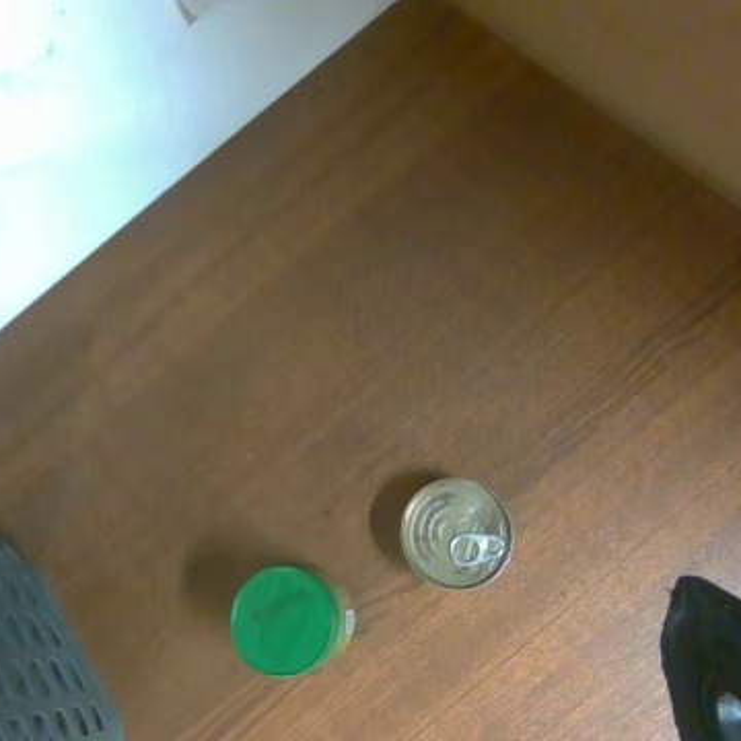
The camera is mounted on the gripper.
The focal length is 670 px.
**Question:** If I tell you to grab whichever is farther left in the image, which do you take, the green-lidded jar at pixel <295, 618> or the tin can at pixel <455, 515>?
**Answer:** the green-lidded jar

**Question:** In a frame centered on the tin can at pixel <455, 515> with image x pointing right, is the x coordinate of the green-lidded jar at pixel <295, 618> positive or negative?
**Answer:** negative

